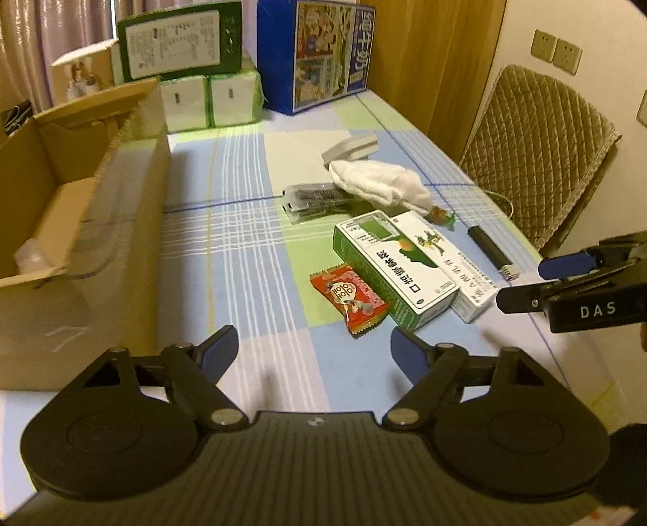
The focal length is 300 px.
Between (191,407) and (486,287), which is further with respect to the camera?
(486,287)

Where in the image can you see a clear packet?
(316, 198)

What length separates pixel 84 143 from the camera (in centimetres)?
31.6

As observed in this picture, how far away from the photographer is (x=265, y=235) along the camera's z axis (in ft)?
1.000

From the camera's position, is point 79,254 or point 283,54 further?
point 283,54

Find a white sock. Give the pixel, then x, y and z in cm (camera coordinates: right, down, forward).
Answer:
(380, 180), at (6.6, -7.8, 29.7)

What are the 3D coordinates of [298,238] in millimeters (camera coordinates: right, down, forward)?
(-17, -18, 306)

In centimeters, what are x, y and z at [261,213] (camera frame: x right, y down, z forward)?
(-6.0, -4.8, 32.8)

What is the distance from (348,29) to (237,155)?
375 mm

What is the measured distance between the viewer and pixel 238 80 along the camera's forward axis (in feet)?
1.378

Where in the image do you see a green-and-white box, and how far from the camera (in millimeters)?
(394, 267), 244 millimeters

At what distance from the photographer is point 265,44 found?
0.440 meters

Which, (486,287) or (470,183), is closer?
(486,287)

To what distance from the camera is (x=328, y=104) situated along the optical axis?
574mm

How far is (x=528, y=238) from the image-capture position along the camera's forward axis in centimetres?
68.3

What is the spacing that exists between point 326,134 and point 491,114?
2.045 ft

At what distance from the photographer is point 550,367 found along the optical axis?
0.694ft

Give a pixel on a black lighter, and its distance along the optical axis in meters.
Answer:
[491,251], 0.303 meters

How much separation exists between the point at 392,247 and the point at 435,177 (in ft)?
0.721

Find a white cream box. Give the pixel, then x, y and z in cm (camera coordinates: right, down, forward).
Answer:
(465, 275), at (13.5, 1.7, 24.9)

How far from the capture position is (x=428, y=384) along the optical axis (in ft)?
0.239

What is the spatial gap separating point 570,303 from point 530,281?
0.205 m

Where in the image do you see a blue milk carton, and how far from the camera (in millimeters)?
[320,53], 471 millimeters
